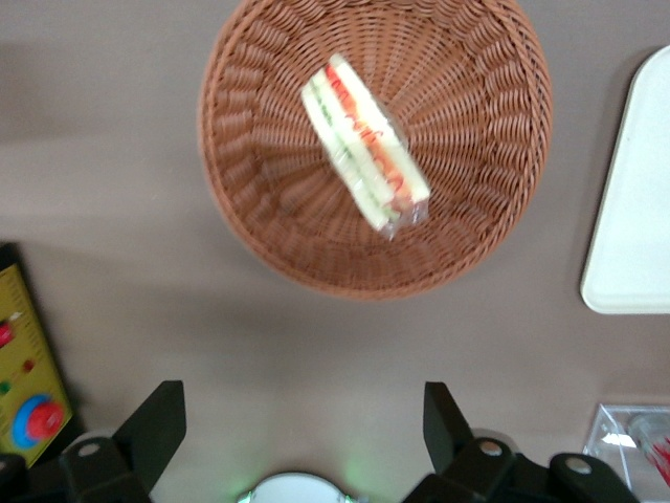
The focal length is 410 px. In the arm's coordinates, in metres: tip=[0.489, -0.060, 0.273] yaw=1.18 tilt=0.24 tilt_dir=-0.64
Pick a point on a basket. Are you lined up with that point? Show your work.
Basket: at (454, 67)
Spot straight below the gripper: (339, 206)
Error right in the image ≈ 0.101 m
Error up in the image ≈ 0.126 m
Image right, in the arm's axes = (cos(yaw), sin(yaw)) = (cos(1.18), sin(1.18)) = (0.381, 0.925)
Image up, in the arm's axes = (-sin(yaw), cos(yaw)) = (-0.925, 0.381)
Move = error right × image right + error up × image up = 0.101 × (0.381, 0.925) + 0.126 × (-0.925, 0.381) = (-0.078, 0.141) m
Goal = tip + move = (0.489, -0.060) + (-0.078, 0.141) = (0.411, 0.081) m
Length of the move = √((-0.078)² + 0.141²) = 0.161 m
Lined up (within 0.02 m)? 0.161 ≥ 0.02, so no
